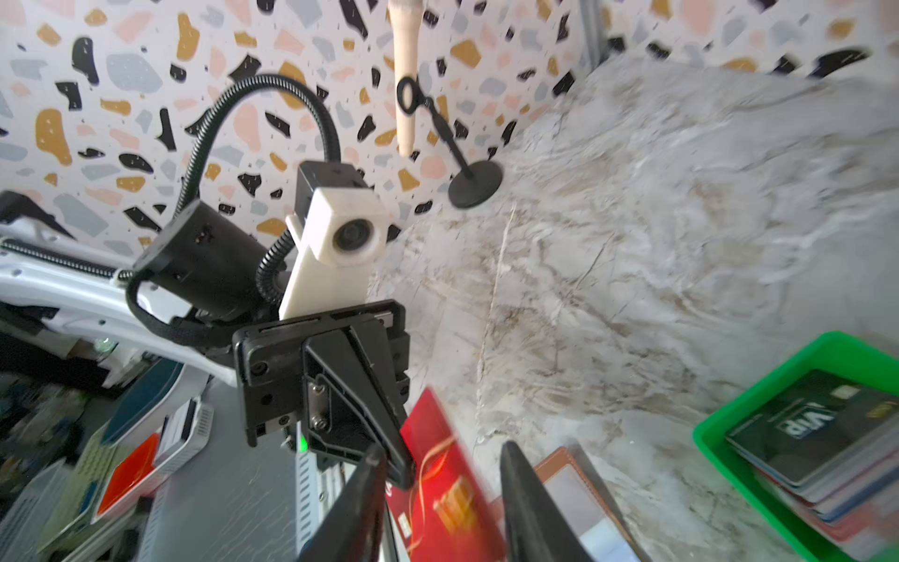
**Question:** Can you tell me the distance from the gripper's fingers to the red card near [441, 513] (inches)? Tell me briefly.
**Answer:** 1.4 in away.

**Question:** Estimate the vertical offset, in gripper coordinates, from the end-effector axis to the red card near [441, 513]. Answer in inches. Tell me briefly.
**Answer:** The gripper should go 1.4 in down.

